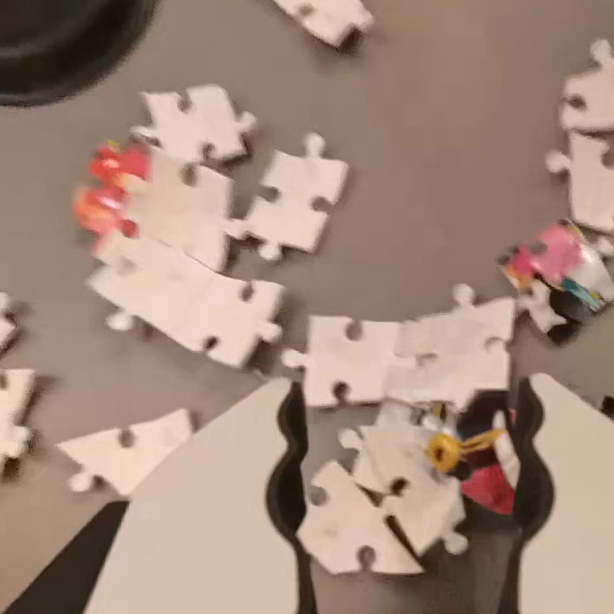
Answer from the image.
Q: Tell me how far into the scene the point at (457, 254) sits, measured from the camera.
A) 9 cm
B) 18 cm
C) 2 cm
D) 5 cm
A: B)
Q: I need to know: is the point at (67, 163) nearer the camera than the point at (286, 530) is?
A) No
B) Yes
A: A)
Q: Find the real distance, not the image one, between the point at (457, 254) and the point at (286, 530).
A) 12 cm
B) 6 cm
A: A)
